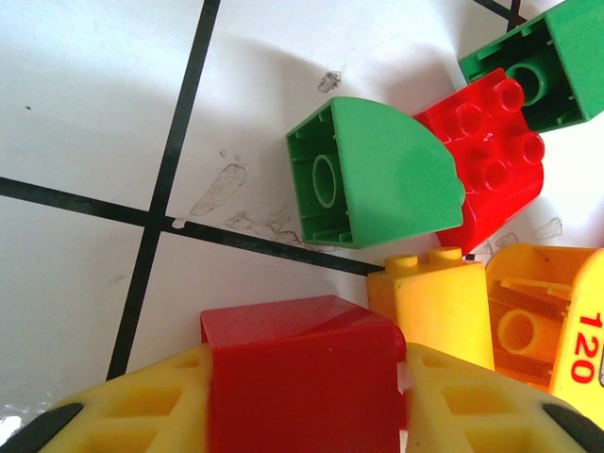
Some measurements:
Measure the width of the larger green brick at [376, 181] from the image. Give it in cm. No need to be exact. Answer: 4 cm
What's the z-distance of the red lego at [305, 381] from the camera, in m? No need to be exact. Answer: 0.07 m
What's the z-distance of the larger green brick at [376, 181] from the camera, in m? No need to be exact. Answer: 0.08 m
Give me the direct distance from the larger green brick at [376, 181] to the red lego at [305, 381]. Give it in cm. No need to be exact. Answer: 4 cm
